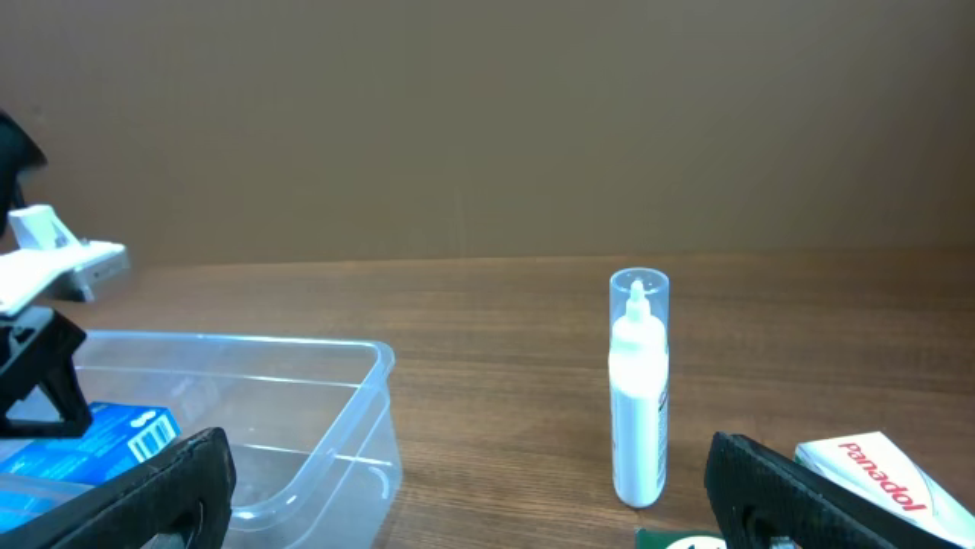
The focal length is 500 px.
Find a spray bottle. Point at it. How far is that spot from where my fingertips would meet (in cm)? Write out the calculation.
Where the fingertips would meet: pixel (481, 454), depth ≈ 9.5 cm
Spray bottle: pixel (637, 284), depth ≈ 24.9 cm
Ahead = object depth - fingertip depth = 24.9 - 9.5 = 15.4 cm
Right of the fingertips ≈ 7.8 cm
Down from the fingertips ≈ -2.9 cm
Total distance = √(ahead² + right² + down²) = √(15.4² + 7.8² + (-2.9)²) = 17.5 cm
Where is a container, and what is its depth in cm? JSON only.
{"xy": [293, 394], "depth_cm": 34.7}
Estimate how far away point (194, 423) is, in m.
0.391
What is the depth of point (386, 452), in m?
0.313
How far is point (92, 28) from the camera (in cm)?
65.0
